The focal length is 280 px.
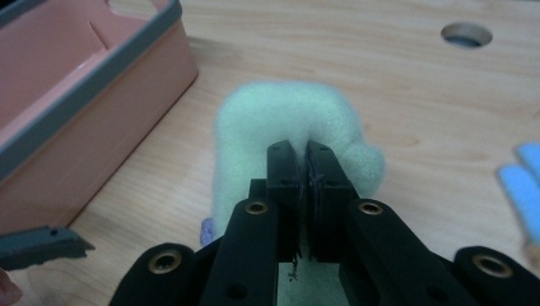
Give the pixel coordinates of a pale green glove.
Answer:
(287, 131)

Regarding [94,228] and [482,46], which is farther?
[482,46]

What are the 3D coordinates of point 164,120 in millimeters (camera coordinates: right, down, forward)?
(-108, -35, 288)

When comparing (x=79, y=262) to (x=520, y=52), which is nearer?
(x=79, y=262)

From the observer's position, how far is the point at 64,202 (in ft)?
0.713

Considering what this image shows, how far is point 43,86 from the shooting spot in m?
0.333

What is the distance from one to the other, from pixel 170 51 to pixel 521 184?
0.307m

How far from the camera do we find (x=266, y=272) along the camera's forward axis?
0.167 feet

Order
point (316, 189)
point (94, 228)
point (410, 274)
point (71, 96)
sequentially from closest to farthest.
point (410, 274) < point (316, 189) < point (71, 96) < point (94, 228)

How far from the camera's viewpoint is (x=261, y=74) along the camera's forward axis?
1.015 feet

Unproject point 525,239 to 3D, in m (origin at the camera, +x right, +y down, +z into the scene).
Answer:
(0.168, 0.056, 0.180)

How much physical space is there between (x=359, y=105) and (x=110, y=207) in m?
0.243

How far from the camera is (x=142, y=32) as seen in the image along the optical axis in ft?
0.749

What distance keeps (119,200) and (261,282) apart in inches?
9.05

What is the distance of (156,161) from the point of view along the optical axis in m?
0.258

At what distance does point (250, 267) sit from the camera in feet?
0.172

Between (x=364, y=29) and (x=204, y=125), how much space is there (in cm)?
22.3

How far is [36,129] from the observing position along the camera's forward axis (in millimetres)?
181
